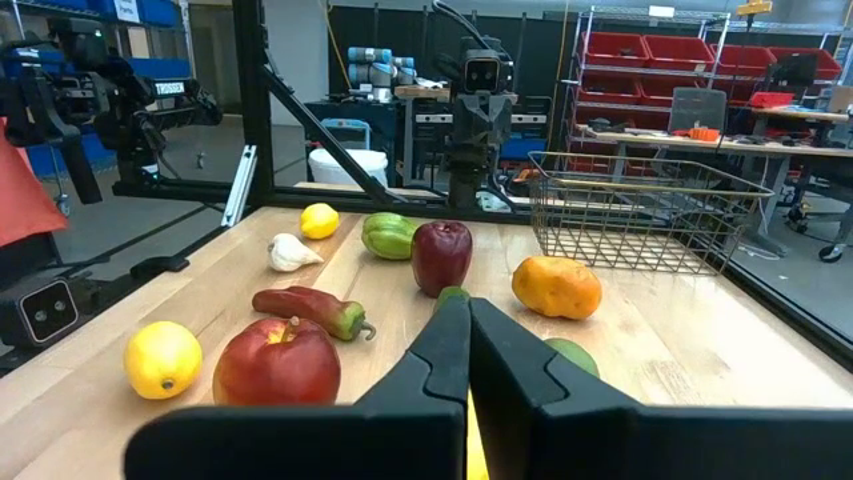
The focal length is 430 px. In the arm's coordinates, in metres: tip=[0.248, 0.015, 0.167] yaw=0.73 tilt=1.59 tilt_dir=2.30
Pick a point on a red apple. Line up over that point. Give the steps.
Red apple: pixel (280, 364)
Where the gripper would land: below the image
Error right in the image ≈ -0.095 m
Error up in the image ≈ 0.116 m
Image right, in the arm's axes = (cos(yaw), sin(yaw)) = (cos(0.73), sin(0.73)) = (0.745, 0.667)
Image up, in the arm's axes = (-sin(yaw), cos(yaw)) = (-0.667, 0.745)
Move = error right · image right + error up · image up = -0.095 · (0.745, 0.667) + 0.116 · (-0.667, 0.745) = (-0.148, 0.023) m
New position = tip + move = (0.248, 0.015) + (-0.148, 0.023) = (0.100, 0.038) m
Length of the move = √((-0.148)² + 0.023²) = 0.150 m
Lined up to begin with (within 0.02 m)? 0.150 ≥ 0.02, so no
